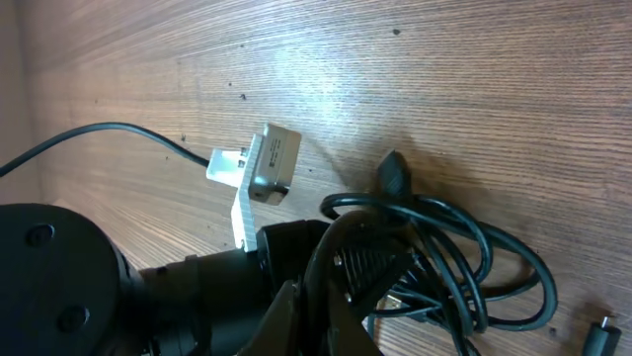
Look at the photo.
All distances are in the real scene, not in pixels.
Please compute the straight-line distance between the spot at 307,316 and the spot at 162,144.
Around 0.410 m, point to point.
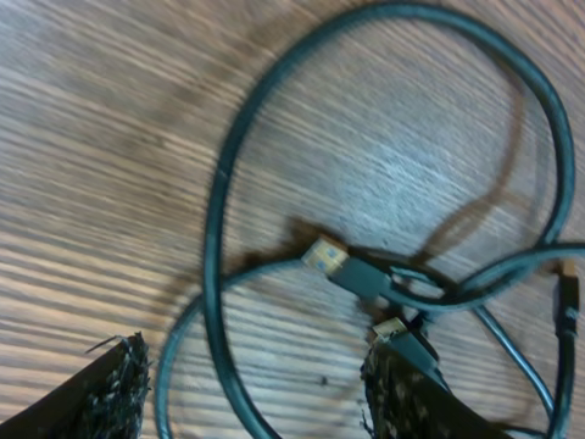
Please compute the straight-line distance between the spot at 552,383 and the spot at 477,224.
Around 0.140 m, point to point.
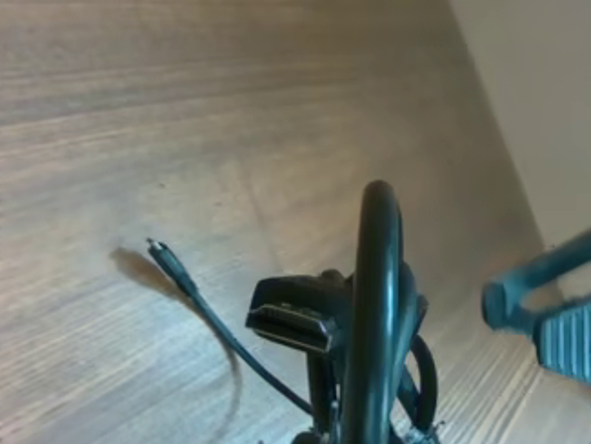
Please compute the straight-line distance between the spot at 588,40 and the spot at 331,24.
Around 0.330 m, point to point.
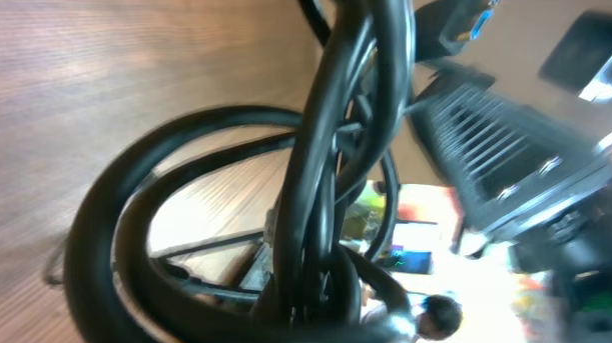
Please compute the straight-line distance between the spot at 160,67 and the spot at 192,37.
Around 0.066 m, point to point.
